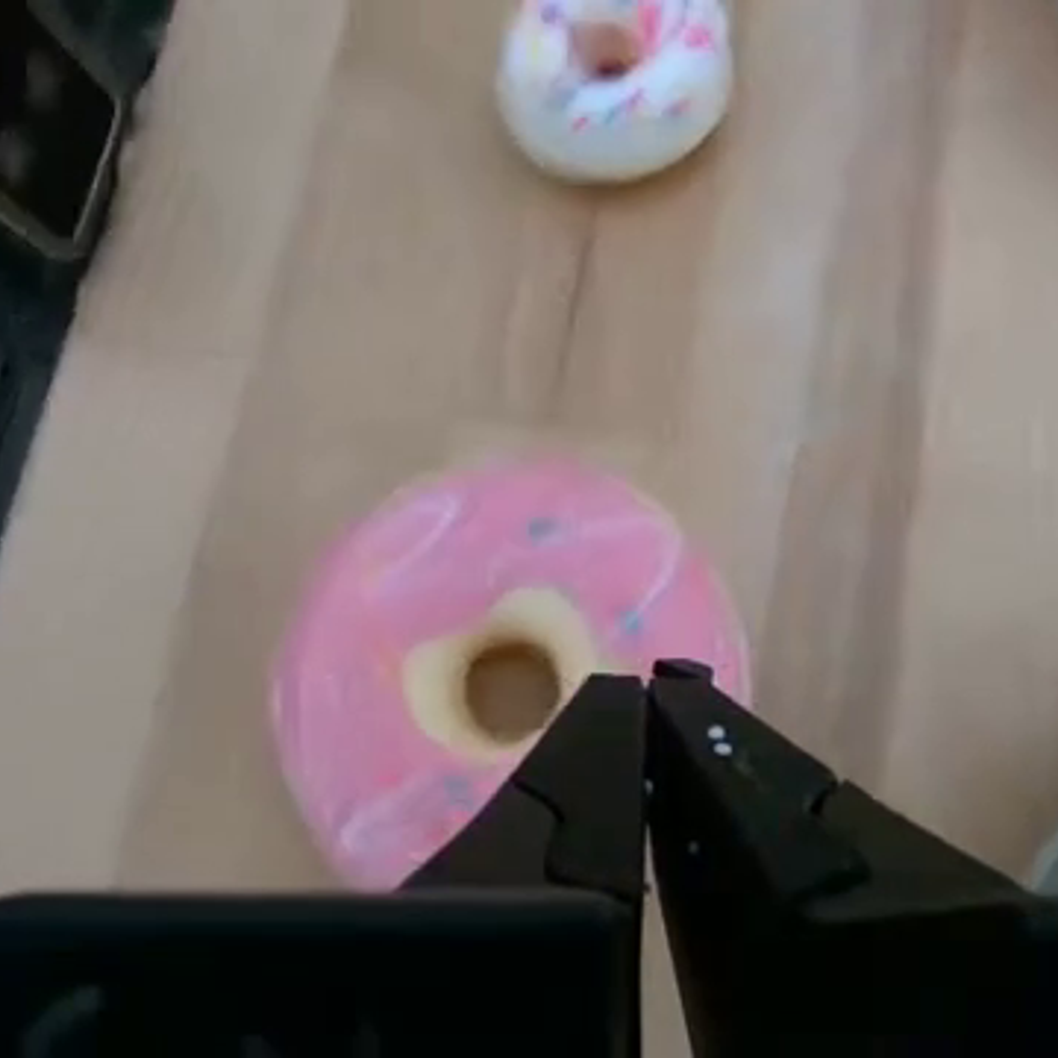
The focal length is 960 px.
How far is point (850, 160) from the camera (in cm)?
19.8
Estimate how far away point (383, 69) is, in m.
0.217
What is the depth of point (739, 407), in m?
0.188
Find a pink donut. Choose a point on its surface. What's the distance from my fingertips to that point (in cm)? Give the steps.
Where the fingertips would meet: at (639, 695), depth: about 10.9 cm
Pink donut: at (506, 553), depth: about 16.0 cm
Forward = object depth - fingertip depth = 16.0 - 10.9 = 5.1 cm
Right of the fingertips: about -1.7 cm
Down from the fingertips: about -1.5 cm
Straight-line distance = sqrt(forward^2 + right^2 + down^2) = sqrt(5.1^2 + (-1.7)^2 + (-1.5)^2) = 5.6 cm
